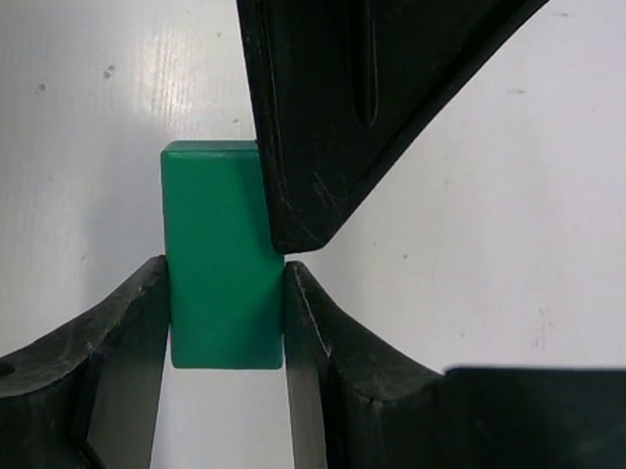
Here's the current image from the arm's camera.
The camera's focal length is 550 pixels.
The physical length of the green block comes to roughly 6.0 centimetres.
From the image, the width of the green block is estimated at 2.8 centimetres.
